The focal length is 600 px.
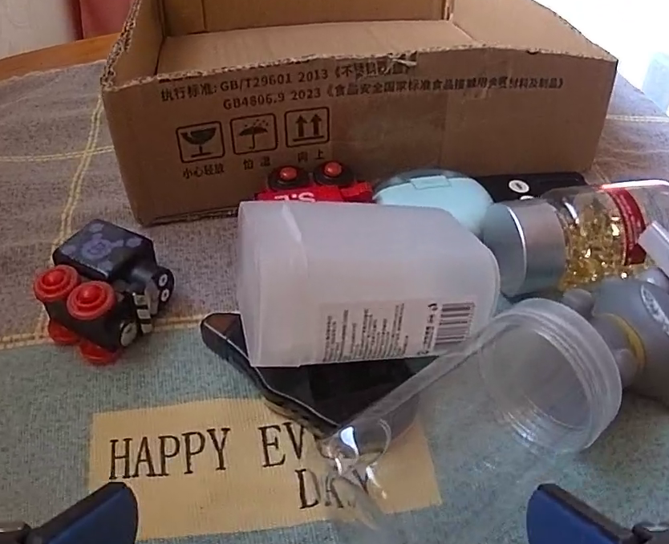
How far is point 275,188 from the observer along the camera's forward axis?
26.5 cm

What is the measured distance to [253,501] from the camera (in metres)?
0.184

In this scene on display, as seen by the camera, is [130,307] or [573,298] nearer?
[573,298]

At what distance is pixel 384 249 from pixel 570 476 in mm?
103

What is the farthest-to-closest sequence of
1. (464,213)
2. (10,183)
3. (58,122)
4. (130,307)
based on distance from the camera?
(58,122) → (10,183) → (464,213) → (130,307)

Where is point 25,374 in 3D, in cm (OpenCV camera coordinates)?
(-12.8, 3.9, 22.1)

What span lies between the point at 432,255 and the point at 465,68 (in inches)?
4.51

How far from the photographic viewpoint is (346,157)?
28.4 centimetres

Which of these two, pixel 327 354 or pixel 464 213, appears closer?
pixel 327 354

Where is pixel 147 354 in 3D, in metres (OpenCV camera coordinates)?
(-0.075, 0.032, 0.230)

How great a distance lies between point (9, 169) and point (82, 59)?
0.185 meters

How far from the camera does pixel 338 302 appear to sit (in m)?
0.184

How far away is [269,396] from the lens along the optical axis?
20.8 cm

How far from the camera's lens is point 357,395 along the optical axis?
0.202m

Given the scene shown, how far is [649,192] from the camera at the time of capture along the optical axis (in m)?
0.240

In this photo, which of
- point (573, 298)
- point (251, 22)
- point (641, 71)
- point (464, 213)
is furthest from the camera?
point (641, 71)

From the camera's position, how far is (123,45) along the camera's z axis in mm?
278

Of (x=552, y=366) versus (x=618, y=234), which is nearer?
(x=552, y=366)

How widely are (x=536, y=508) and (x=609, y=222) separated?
0.479 ft

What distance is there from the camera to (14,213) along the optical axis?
29.5cm

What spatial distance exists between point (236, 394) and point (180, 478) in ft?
0.128

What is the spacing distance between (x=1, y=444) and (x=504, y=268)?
21.2cm

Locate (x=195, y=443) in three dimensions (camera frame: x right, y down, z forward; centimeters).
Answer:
(-4.9, 5.9, 20.1)
